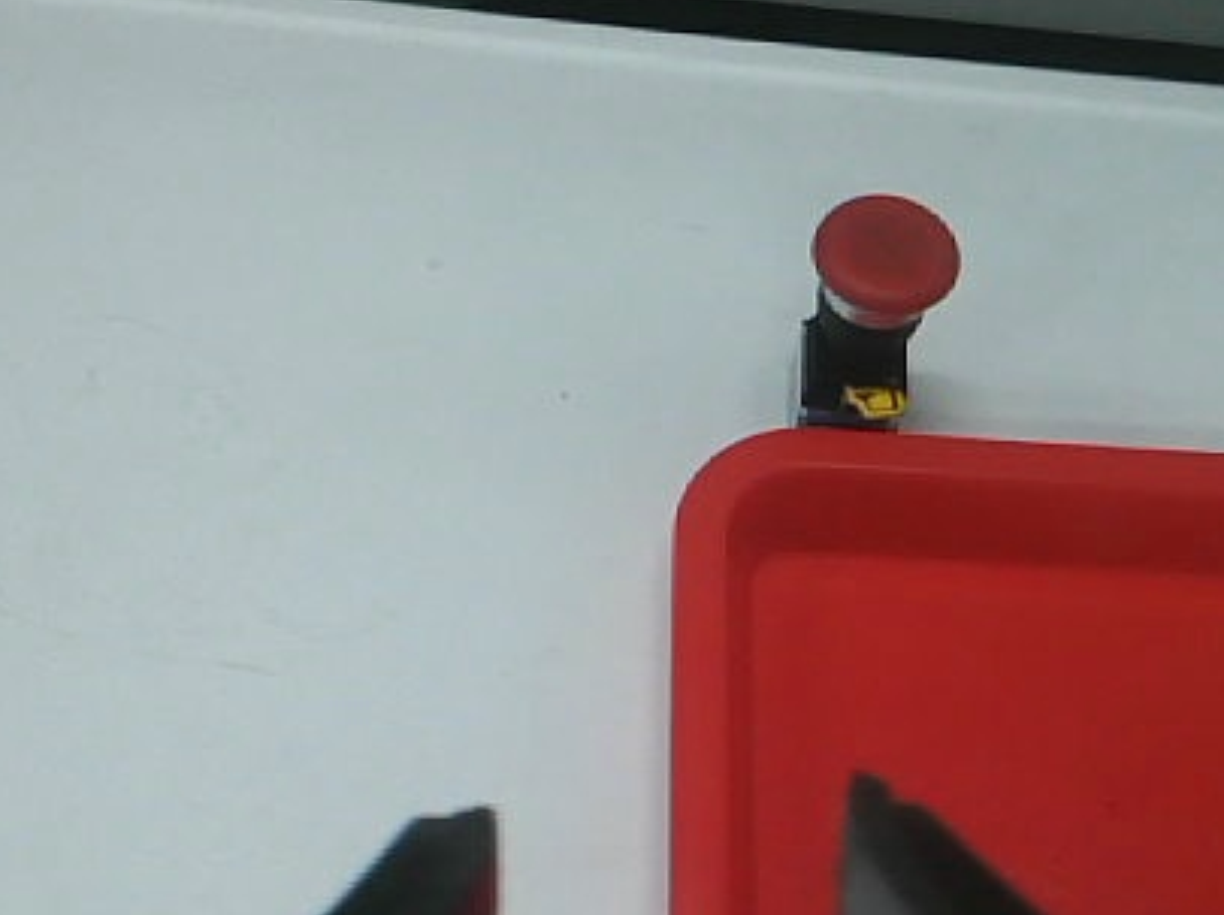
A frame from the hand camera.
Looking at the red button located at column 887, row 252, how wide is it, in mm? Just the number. 36
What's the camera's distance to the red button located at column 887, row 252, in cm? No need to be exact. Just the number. 38
